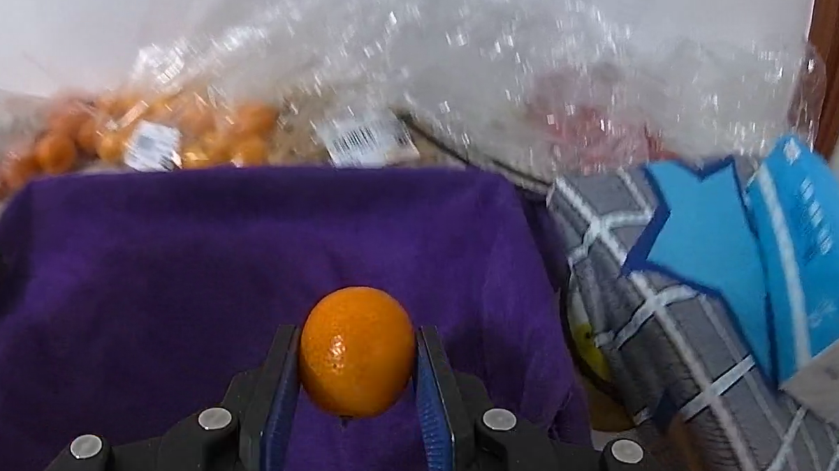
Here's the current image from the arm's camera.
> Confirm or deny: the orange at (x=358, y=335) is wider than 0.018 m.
Yes
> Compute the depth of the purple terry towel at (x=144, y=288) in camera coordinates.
Approximately 0.217 m
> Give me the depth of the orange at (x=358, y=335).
Approximately 0.104 m
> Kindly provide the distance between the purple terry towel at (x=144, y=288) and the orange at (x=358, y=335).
Approximately 0.164 m
